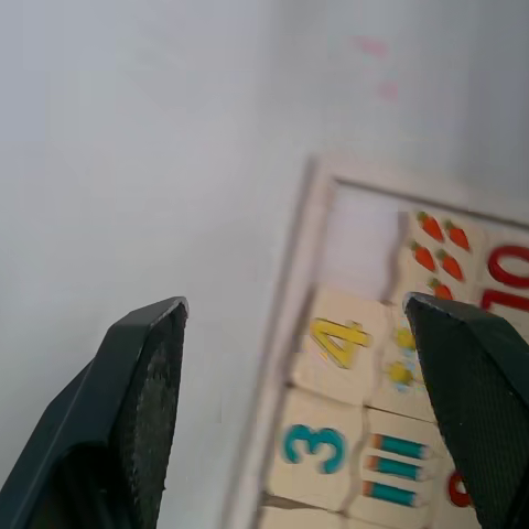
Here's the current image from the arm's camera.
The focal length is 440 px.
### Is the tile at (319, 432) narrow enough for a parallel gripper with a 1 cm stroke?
no

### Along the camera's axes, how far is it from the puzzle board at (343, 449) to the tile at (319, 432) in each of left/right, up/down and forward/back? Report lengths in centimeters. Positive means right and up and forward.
(-0.8, 0.5, 0.1)

